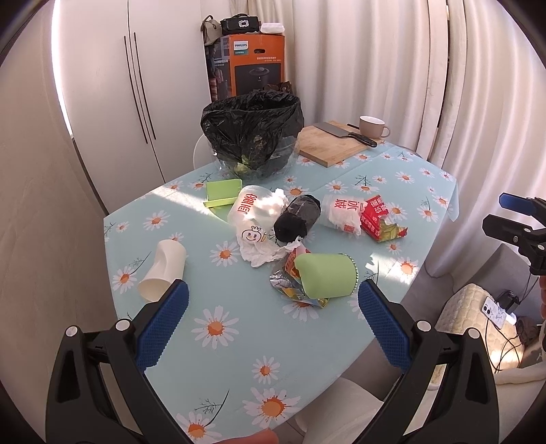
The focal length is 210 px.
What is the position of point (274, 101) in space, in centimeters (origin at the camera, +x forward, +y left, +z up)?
(52.0, -0.7, 33.7)

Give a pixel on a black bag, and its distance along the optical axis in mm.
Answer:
(253, 129), 387 mm

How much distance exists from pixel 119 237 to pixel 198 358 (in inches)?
13.32

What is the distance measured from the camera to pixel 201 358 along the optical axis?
22.6cm

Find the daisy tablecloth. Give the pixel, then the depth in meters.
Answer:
(239, 341), 0.247 meters

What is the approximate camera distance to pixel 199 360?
224mm

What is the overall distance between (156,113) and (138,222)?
107.5 cm

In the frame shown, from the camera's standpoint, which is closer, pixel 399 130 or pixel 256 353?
pixel 256 353

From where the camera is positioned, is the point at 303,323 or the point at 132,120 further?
the point at 132,120

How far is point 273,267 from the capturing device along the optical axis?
33.4 centimetres

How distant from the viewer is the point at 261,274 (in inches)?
12.81

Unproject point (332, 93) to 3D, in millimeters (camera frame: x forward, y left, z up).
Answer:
(1043, -354, 764)

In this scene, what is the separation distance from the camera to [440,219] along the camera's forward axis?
395 millimetres

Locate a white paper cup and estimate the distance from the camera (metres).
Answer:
(163, 269), 0.260 metres

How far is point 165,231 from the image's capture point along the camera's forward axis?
40.2 cm

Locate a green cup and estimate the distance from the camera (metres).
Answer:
[324, 275], 0.262 metres

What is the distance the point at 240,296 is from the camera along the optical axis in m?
0.297

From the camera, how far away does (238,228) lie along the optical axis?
0.370 meters

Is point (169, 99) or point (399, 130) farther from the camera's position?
point (169, 99)

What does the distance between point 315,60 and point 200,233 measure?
1252 millimetres

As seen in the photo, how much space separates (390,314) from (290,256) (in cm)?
22.4

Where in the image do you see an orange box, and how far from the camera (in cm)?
[253, 65], 105.7 cm

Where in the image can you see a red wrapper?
[378,218]
